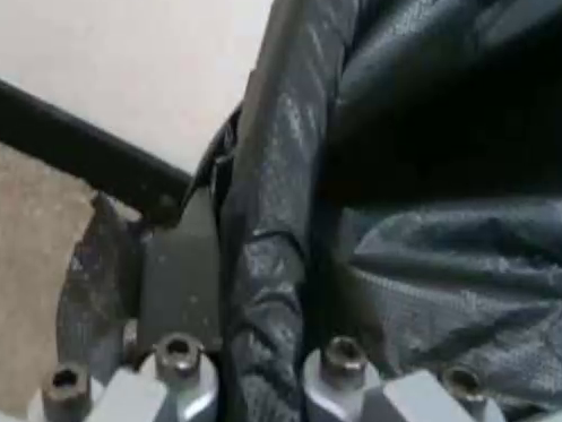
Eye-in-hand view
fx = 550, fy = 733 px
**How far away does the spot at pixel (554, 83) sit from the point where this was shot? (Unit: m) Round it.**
0.20 m, roughly.

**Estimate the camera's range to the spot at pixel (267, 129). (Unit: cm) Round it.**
Around 12 cm.

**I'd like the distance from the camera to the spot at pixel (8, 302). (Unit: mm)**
It's about 447 mm away.

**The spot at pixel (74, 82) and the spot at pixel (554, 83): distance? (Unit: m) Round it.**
It comes to 0.45 m.

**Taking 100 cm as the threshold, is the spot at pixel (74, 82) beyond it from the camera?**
Nope.

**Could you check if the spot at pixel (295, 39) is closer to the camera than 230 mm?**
Yep.

